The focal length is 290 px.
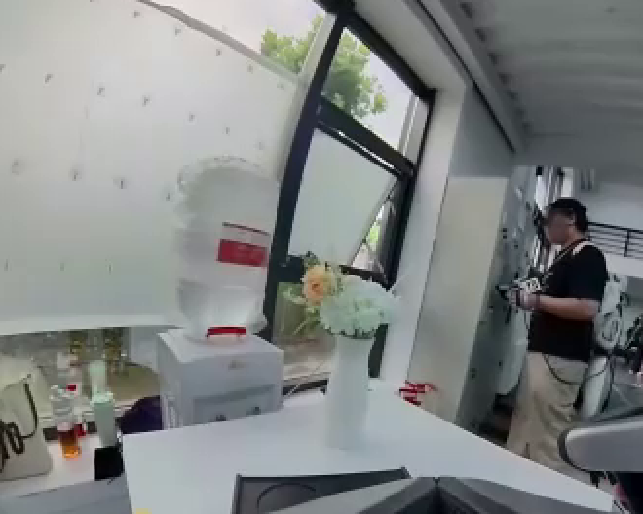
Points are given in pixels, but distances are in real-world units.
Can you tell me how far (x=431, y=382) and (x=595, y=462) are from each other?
1.81 m

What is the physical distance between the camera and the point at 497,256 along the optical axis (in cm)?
158.0

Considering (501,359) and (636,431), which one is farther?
(501,359)

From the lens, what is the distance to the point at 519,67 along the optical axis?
183.5 cm

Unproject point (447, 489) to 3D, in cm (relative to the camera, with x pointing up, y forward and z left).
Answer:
(-8.0, 7.4, -3.8)

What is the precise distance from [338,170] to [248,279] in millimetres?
1154

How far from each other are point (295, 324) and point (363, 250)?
665 mm

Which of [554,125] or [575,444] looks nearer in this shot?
[575,444]

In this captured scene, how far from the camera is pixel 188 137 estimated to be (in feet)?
4.20

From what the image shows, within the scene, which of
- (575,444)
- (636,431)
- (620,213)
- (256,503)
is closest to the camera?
(636,431)

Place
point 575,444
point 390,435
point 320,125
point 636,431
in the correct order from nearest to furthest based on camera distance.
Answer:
point 636,431 < point 575,444 < point 390,435 < point 320,125

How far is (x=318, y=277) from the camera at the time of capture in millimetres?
519

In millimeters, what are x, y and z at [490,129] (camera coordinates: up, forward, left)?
(1182, 2255, -1336)

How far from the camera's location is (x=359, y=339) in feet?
1.77

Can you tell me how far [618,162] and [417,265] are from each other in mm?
2176

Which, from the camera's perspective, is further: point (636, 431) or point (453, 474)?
point (453, 474)

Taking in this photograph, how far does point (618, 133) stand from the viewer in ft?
5.80

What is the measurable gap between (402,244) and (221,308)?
151.6 cm

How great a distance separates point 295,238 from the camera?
1674 mm

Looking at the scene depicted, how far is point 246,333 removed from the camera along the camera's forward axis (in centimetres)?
88.2

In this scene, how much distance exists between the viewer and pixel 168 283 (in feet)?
4.18

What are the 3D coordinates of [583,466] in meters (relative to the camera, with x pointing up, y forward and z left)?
(-0.109, 0.087, -0.133)

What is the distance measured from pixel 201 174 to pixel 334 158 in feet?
3.59
